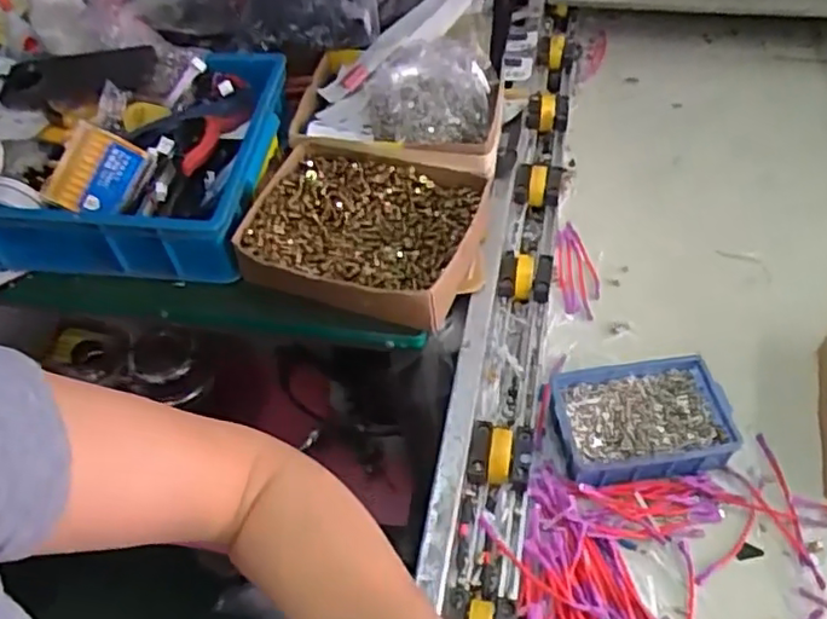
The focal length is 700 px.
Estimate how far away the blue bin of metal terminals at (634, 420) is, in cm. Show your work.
Edge pixels: (557, 432), (731, 409)
Real span ≈ 15.8 cm
Span in pixels = √((731 - 557)² + (432 - 409)²) = 176 px
Depth = focal length · real span / span in pixels = 700 · 15.8 / 176 = 62.8 cm
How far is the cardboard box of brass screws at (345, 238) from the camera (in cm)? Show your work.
Edge pixels: (252, 205), (475, 260)
Real span ≈ 22.7 cm
Span in pixels = √((475 - 252)² + (260 - 205)²) = 230 px
Depth = focal length · real span / span in pixels = 700 · 22.7 / 230 = 69.1 cm
